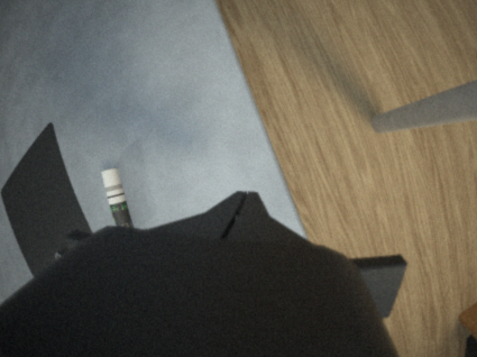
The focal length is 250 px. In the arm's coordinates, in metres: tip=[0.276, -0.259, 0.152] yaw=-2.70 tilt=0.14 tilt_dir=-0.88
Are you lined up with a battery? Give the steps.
Battery: pixel (117, 198)
Where the gripper would land: (261, 183)
Gap right in the image: about -0.136 m
Gap up in the image: about -0.021 m
Image right, in the arm's axes = (cos(yaw), sin(yaw)) = (cos(-2.70), sin(-2.70)) = (-0.904, -0.427)
Image up, in the arm's axes = (-sin(yaw), cos(yaw)) = (0.427, -0.904)
Move = gap right * image right + gap up * image up = -0.136 * (-0.904, -0.427) + (-0.021) * (0.427, -0.904) = (0.114, 0.077) m
New position = tip + move = (0.276, -0.259) + (0.114, 0.077) = (0.390, -0.182) m
Length of the move = sqrt(0.114^2 + 0.077^2) = 0.138 m
Lined up (within 0.02 m)? 0.138 >= 0.02, so no
